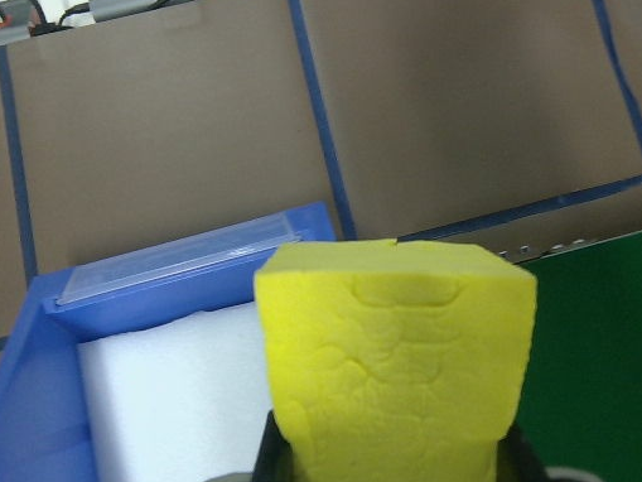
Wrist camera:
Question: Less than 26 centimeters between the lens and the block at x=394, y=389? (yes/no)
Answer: Yes

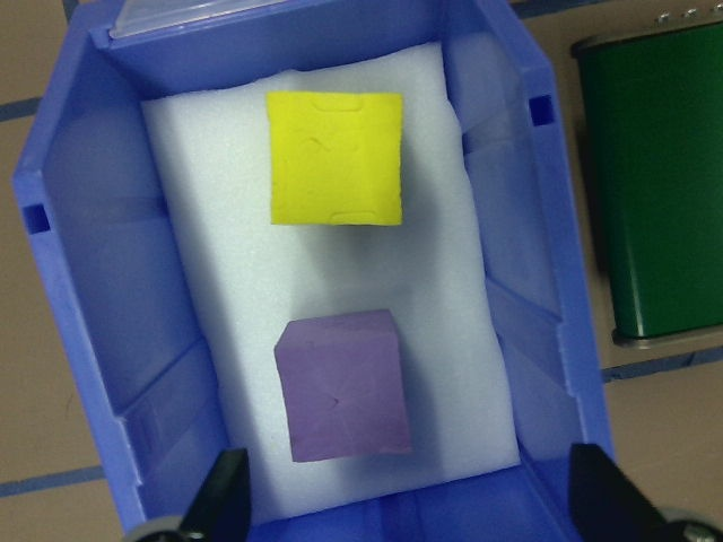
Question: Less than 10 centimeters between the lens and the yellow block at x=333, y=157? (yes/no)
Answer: No

